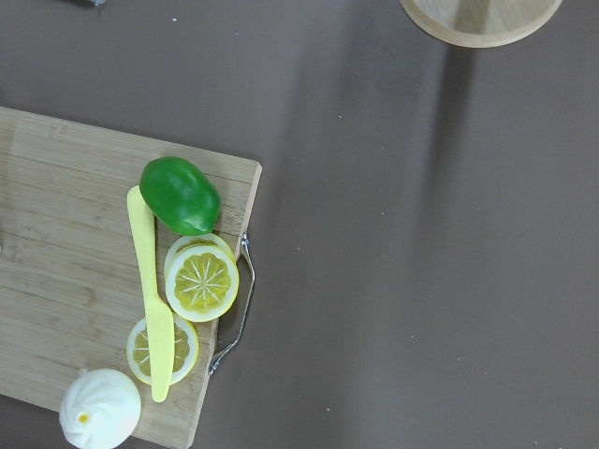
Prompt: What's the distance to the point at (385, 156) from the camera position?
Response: 36.6 cm

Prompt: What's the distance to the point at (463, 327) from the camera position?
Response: 34.2 cm

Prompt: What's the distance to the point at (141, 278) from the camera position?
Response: 34.9 cm

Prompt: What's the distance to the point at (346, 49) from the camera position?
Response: 38.2 cm

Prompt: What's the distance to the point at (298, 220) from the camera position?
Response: 36.6 cm

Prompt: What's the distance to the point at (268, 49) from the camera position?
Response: 38.9 cm

